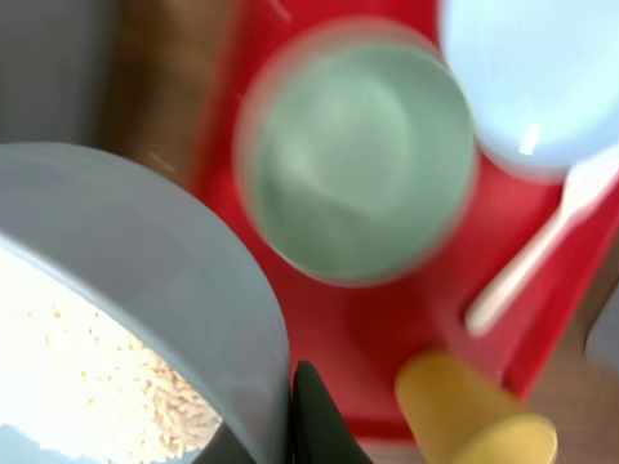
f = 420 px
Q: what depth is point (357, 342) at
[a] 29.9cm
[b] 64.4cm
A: a
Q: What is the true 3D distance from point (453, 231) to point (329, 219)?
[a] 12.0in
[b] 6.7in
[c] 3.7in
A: c
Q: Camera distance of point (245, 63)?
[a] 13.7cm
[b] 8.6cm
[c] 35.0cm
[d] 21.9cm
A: d
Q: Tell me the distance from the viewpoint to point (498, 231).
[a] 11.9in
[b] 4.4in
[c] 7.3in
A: a
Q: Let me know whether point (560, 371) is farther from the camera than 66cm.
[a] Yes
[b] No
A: b
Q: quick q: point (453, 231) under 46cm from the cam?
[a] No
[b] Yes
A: b
